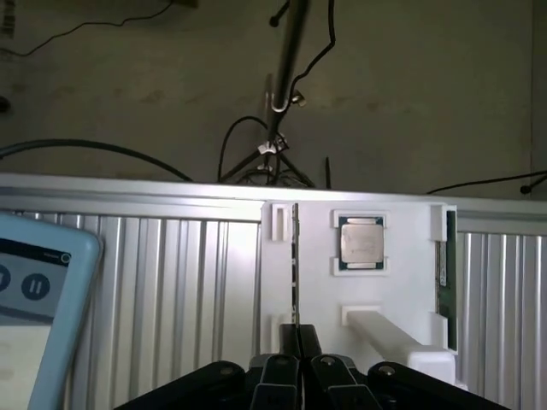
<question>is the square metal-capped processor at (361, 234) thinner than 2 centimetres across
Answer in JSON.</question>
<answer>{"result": false}</answer>
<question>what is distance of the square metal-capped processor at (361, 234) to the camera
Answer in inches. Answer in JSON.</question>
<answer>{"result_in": 12.9}</answer>
